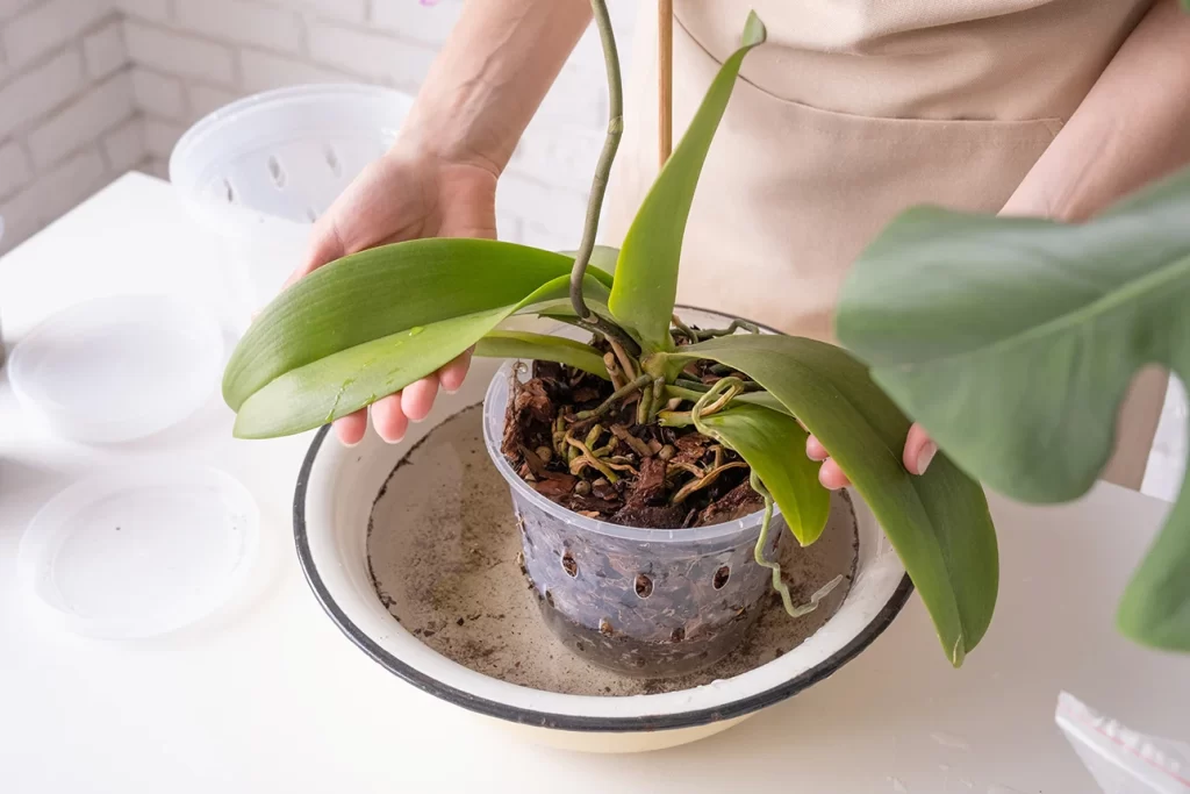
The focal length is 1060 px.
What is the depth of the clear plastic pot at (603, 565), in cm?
57.0
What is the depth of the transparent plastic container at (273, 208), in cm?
108.0
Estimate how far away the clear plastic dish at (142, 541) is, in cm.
72.4
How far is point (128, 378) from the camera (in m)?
0.858
